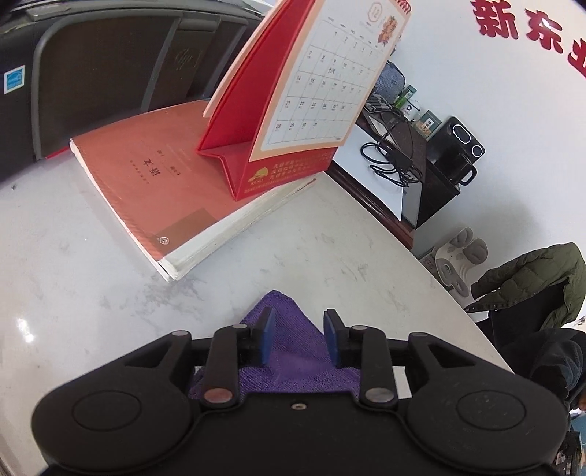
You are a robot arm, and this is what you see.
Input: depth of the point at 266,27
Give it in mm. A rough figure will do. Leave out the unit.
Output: 152
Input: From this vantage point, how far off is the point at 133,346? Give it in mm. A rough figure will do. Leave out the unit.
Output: 160
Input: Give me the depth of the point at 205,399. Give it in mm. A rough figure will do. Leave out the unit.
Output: 56
